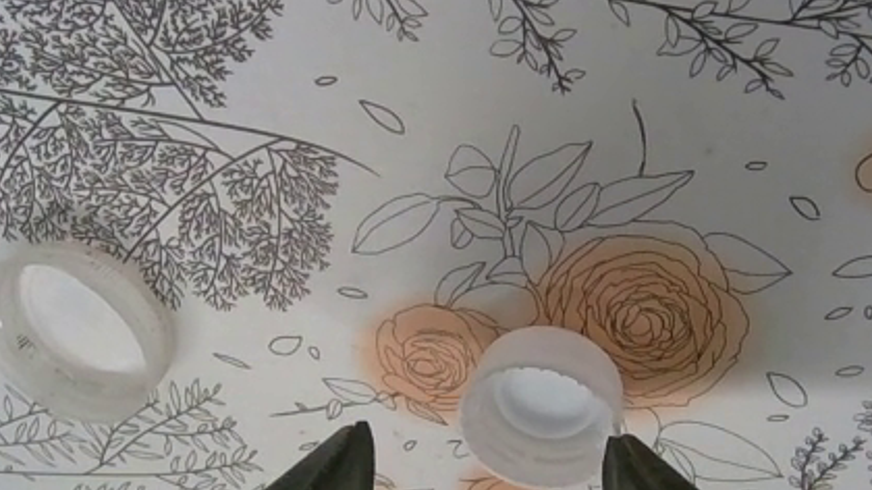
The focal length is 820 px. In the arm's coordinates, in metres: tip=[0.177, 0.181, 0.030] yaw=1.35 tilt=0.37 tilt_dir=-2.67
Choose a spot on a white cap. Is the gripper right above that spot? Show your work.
White cap: pixel (540, 407)
Spot straight below the gripper: (499, 414)
Offset right in the image ≈ 0.007 m
Offset up in the image ≈ 0.001 m
Image right, in the arm's axes = (cos(yaw), sin(yaw)) = (cos(1.35), sin(1.35)) = (0.219, 0.976)
Image up, in the arm's axes = (-sin(yaw), cos(yaw)) = (-0.976, 0.219)
Move = offset right * image right + offset up * image up = 0.007 * (0.219, 0.976) + 0.001 * (-0.976, 0.219) = (0.001, 0.007) m
New position = tip + move = (0.177, 0.181) + (0.001, 0.007) = (0.178, 0.188) m
Distance to move = sqrt(0.001^2 + 0.007^2) = 0.007 m
Lined up (within 0.02 m)? 0.007 < 0.02, so yes
